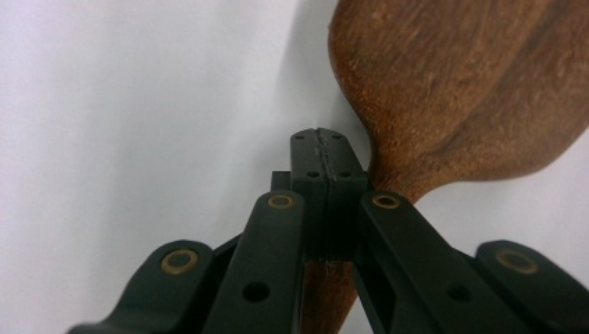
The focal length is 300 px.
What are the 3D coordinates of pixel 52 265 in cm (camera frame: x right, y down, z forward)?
(-9.3, 3.7, 11.4)

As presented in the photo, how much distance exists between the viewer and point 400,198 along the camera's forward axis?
0.258 ft

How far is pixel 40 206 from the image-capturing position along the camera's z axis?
0.110 meters

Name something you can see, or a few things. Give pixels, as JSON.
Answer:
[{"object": "wooden hairbrush", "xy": [450, 91]}]

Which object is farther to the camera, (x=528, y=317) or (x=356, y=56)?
(x=356, y=56)

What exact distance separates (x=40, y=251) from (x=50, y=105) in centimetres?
5.5

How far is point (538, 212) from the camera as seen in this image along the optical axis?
0.128 m

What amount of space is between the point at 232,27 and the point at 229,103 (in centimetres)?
2.6

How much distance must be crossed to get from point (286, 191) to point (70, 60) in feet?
0.292

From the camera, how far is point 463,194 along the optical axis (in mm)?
124

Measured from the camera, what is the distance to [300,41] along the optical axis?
10.8 cm

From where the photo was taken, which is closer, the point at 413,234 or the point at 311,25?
the point at 413,234

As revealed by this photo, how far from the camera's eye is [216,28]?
10.5 cm

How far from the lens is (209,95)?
108 millimetres

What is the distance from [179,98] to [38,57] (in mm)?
48

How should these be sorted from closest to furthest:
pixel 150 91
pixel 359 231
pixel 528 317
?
1. pixel 528 317
2. pixel 359 231
3. pixel 150 91

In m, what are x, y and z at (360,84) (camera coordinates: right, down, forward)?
(0.020, -0.025, 0.092)

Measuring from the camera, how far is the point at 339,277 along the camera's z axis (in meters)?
0.092
